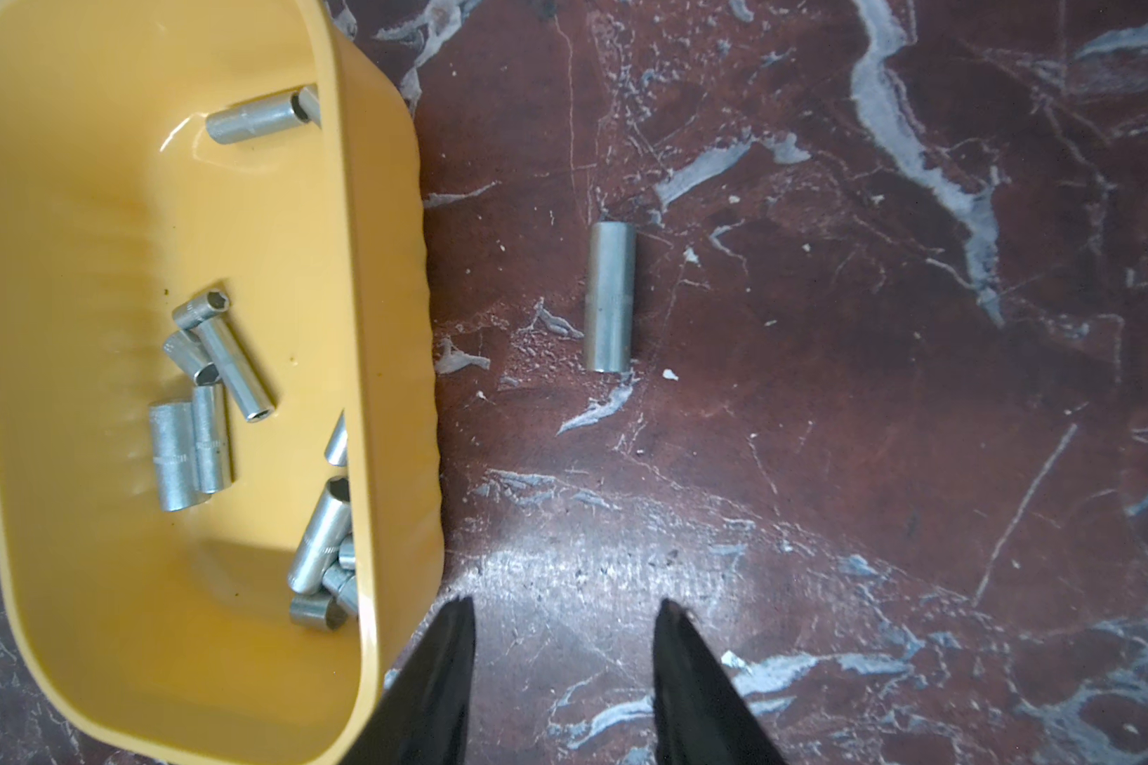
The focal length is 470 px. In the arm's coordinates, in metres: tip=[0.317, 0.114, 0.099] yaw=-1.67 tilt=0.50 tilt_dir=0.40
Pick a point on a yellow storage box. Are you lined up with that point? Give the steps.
Yellow storage box: at (3, 160)
Going straight down, the gripper lands at: (619, 490)
Offset right in the image ≈ -0.223 m
Offset up in the image ≈ 0.116 m
Image right, in the arm's axes = (cos(yaw), sin(yaw)) = (cos(-1.67), sin(-1.67)) = (-0.099, -0.995)
Image up, in the arm's axes = (-sin(yaw), cos(yaw)) = (0.995, -0.099)
Move = offset right * image right + offset up * image up = -0.223 * (-0.099, -0.995) + 0.116 * (0.995, -0.099) = (0.137, 0.210) m
Target = tip + move = (0.317, 0.114) + (0.137, 0.210) = (0.454, 0.324) m
Distance to move = sqrt(0.137^2 + 0.210^2) = 0.251 m
Lined up (within 0.02 m)? 0.251 >= 0.02, so no
